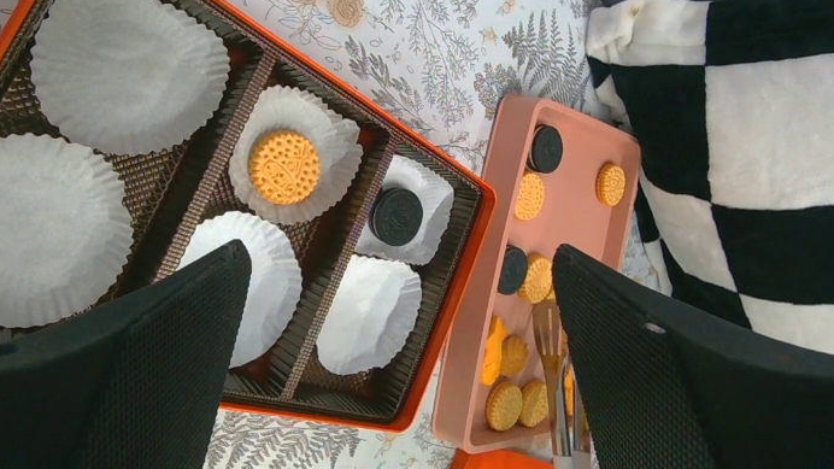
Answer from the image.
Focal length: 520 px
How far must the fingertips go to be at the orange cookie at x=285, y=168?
Approximately 20 cm.
